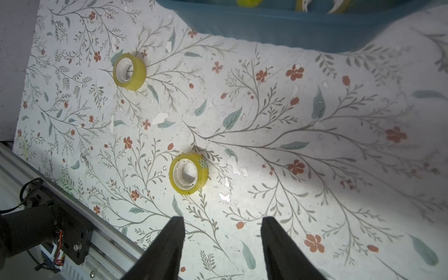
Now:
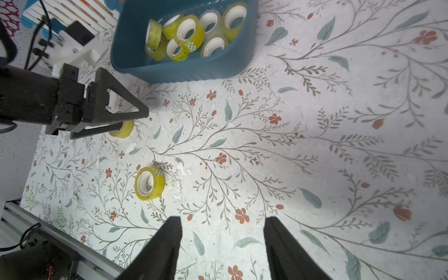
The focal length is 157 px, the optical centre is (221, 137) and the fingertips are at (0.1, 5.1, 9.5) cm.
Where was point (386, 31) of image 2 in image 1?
out of view
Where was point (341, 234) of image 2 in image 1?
out of view
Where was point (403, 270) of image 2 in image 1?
out of view
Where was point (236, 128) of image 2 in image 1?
[328, 133]
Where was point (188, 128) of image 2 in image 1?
[250, 113]
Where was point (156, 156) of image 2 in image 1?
[198, 139]
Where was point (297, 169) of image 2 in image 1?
[413, 212]
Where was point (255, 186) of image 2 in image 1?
[341, 215]
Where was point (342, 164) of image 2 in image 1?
out of view
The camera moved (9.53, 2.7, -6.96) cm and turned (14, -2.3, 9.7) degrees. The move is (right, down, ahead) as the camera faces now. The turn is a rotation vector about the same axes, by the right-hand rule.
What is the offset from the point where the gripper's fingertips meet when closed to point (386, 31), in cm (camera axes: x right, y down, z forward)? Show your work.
Match in image 1: out of view, so can't triangulate
Depth ≈ 17.5 cm
Right of the camera ≈ 18.5 cm
Down from the camera ≈ -11.1 cm
From the fingertips = (right, down, depth) - fingertips = (18.5, -11.1, 17.5) - (0.1, 5.1, 9.5) = (18.4, -16.2, 8.0) cm
Between the fingers? no
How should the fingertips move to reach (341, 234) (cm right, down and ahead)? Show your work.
Match in image 1: out of view, so can't triangulate
Depth ≈ 16.0 cm
Right of the camera ≈ 12.3 cm
Down from the camera ≈ 9.3 cm
From the fingertips = (right, down, depth) - fingertips = (12.3, 9.3, 16.0) - (0.1, 5.1, 9.5) = (12.2, 4.2, 6.5) cm
Between the fingers? no
